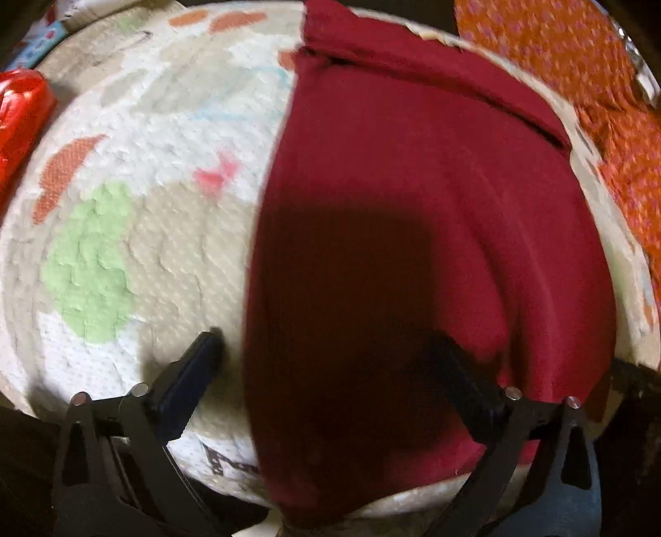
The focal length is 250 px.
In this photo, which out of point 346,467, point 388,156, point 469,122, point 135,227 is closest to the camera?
point 346,467

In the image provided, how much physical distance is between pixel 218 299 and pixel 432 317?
96 mm

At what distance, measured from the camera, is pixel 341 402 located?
93mm

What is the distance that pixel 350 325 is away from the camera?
102mm

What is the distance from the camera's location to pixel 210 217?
0.385 ft

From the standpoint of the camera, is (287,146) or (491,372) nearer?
(491,372)

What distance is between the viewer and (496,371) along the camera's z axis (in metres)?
0.103

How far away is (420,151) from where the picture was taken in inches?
5.71

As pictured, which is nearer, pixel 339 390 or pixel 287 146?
pixel 339 390

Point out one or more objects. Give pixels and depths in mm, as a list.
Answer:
- patterned quilt (136, 231): 107 mm

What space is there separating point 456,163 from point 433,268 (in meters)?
0.086

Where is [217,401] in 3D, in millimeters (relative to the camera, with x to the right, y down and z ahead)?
(-46, 55, 90)

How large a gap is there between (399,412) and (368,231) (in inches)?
3.28

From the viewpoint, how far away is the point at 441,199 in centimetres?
13.2

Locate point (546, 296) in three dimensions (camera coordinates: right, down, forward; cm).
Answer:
(13.0, 1.5, 10.9)

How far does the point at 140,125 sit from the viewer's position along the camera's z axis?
0.135 metres

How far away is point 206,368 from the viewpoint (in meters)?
0.085

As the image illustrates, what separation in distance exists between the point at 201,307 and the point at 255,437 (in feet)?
0.199
